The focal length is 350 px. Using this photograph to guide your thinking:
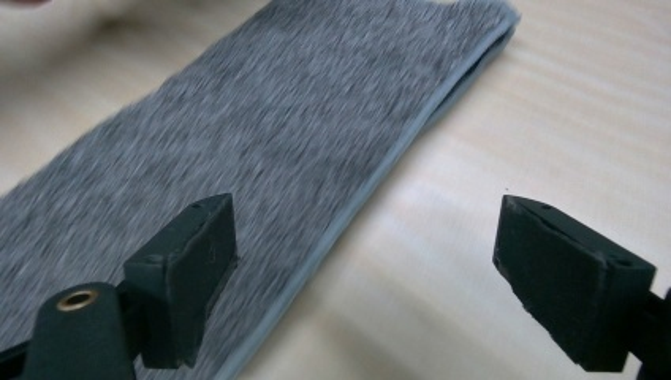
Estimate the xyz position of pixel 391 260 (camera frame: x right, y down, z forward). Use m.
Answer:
(0.023, 0.029, 0.142)

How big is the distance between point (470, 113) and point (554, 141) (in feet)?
0.13

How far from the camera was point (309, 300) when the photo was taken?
0.448 ft

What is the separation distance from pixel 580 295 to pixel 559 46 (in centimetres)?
18.2

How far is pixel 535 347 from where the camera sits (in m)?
0.12

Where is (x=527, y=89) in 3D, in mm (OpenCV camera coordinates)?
(101, -53, 179)

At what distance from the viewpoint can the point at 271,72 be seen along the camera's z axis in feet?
0.63

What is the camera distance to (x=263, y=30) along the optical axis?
21.0 centimetres

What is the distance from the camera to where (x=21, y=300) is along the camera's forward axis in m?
0.13

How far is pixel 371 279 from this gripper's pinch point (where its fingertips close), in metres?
0.04

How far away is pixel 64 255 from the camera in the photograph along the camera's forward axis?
14.9 centimetres

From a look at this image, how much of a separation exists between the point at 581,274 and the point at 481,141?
112 millimetres

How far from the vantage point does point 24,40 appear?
23.0 cm

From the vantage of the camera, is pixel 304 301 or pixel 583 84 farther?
pixel 583 84

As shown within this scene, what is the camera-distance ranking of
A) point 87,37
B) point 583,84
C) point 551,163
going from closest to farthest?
point 551,163, point 583,84, point 87,37

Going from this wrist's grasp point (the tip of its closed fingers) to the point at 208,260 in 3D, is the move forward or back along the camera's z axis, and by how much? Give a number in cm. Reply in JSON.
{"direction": "back", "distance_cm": 3.7}

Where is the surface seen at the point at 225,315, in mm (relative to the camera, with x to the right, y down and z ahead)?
(-42, 48, 131)

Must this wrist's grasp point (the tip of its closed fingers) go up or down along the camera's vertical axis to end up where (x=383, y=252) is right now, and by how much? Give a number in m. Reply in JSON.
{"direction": "down", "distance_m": 0.020}

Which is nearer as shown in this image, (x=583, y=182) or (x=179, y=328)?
(x=179, y=328)

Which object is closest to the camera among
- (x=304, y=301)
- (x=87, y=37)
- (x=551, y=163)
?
(x=304, y=301)

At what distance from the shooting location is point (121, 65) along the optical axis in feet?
0.69

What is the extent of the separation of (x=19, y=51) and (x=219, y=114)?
16.0 centimetres

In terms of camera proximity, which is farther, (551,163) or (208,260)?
(551,163)

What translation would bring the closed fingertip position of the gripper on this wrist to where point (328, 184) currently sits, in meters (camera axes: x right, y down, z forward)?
(-0.012, -0.009, 0.048)

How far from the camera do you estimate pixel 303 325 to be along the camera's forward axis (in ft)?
0.43

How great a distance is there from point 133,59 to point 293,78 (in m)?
0.11

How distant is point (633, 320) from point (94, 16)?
317 mm
